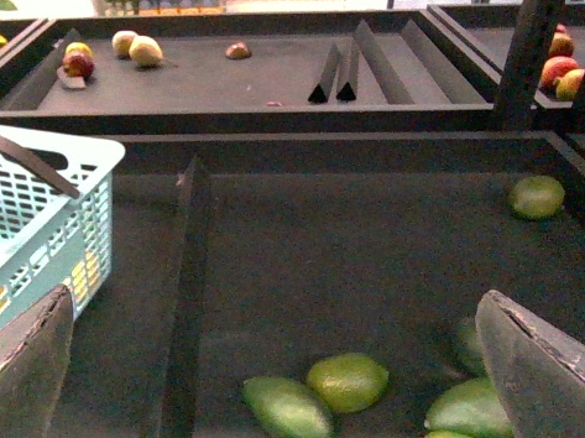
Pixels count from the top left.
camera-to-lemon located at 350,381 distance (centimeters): 49.0
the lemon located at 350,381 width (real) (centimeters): 6.6
